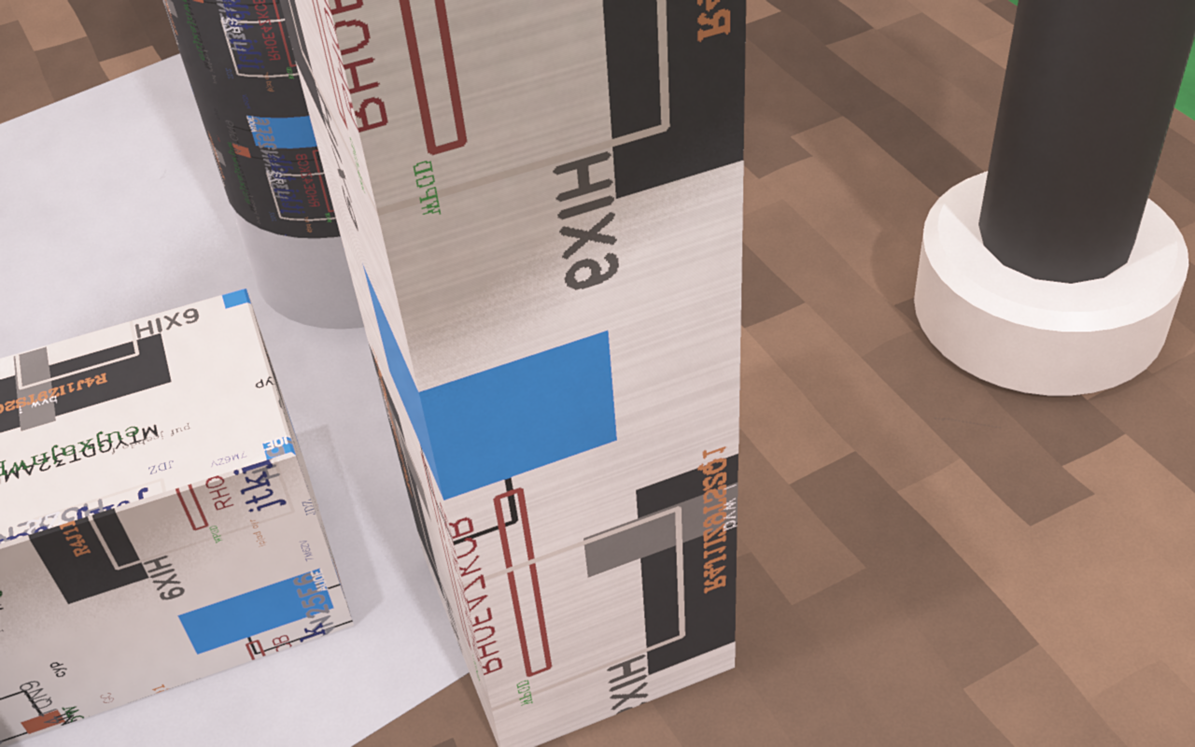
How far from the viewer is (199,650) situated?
1.164ft

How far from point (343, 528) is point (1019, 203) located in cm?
21.8

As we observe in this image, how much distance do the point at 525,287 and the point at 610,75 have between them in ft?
0.138

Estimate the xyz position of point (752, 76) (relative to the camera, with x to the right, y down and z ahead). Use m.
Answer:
(0.063, -0.121, 0.546)

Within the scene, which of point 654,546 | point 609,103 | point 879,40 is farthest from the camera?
point 879,40

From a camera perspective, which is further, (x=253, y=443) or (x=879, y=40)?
(x=879, y=40)

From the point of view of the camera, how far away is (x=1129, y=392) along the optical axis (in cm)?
41.4

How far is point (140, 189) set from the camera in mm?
519

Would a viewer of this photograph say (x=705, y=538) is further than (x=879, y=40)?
No

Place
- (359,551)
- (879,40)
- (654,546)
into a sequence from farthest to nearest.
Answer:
(879,40), (359,551), (654,546)

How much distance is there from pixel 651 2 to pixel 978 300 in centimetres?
22.2

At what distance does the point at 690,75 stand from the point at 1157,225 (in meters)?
0.250

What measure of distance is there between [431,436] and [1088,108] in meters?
0.208

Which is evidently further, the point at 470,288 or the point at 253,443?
the point at 253,443

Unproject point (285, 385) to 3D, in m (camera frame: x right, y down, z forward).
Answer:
(-0.102, 0.004, 0.440)

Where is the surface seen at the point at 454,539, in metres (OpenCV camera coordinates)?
(-0.029, 0.034, 0.275)

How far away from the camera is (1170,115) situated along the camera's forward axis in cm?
36.8

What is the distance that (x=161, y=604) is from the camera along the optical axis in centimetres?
33.8

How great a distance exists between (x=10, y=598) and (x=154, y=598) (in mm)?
33

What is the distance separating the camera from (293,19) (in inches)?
9.62

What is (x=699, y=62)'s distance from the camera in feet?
0.718

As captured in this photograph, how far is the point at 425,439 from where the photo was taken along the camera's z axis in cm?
26.2

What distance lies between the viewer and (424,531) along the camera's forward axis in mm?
351
